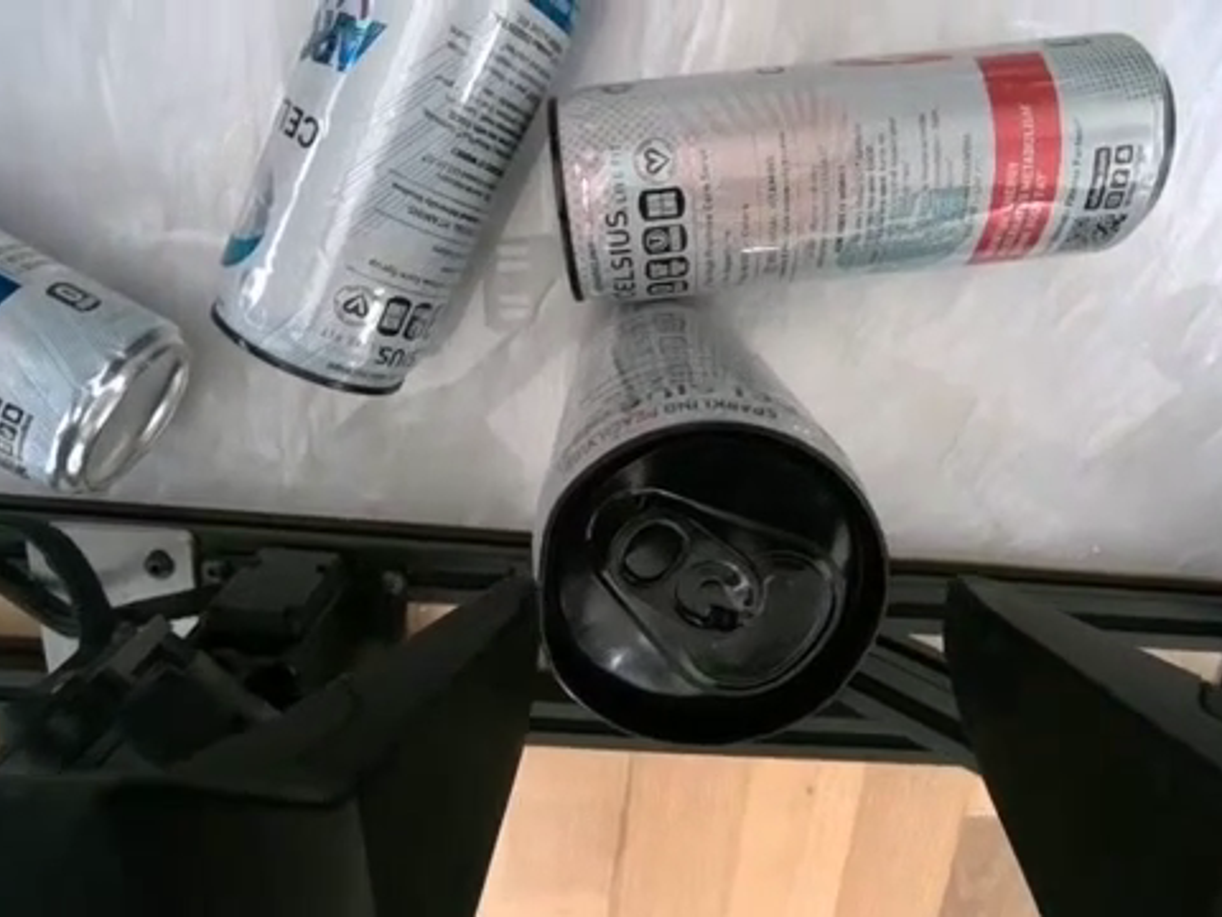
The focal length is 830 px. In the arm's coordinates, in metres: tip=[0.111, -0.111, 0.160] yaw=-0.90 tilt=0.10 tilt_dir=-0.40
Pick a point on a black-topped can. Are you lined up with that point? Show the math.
Black-topped can: pixel (711, 564)
Going straight down, the gripper lands at: (716, 558)
Offset right in the picture ≈ 0.000 m
Offset up in the picture ≈ -0.001 m
Picture right, in the arm's axes = (cos(yaw), sin(yaw)) = (cos(-0.90), sin(-0.90)) = (0.622, -0.783)
Picture up, in the arm's axes = (-sin(yaw), cos(yaw)) = (0.783, 0.622)
Move = offset right · picture right + offset up · picture up = 0.000 · (0.622, -0.783) + (-0.001) · (0.783, 0.622) = (-0.001, -0.001) m
Target = tip + move = (0.111, -0.111) + (-0.001, -0.001) = (0.110, -0.112) m
Length of the move = √((-0.001)² + (-0.001)²) = 0.001 m
Lined up (within 0.02 m)? 0.001 < 0.02, so yes
